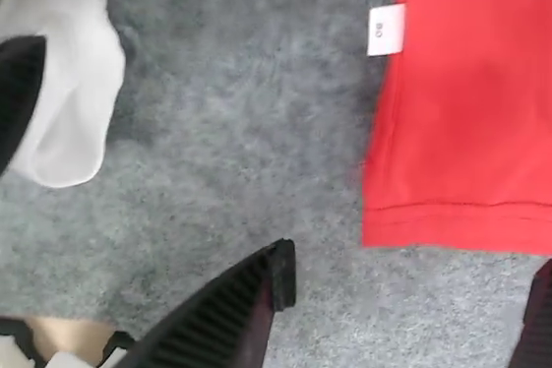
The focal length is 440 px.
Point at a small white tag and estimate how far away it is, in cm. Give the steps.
Location: (386, 30)
Edge pixels: (386, 6), (386, 54)
Span in the image = 54 - 6 = 48 px
Real span ≈ 1.5 cm
Depth = focal length × real span / span in the image = 440 × 1.5 / 48 = 13.8 cm
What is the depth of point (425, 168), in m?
0.167
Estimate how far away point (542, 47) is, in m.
0.155
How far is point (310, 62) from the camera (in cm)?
17.2
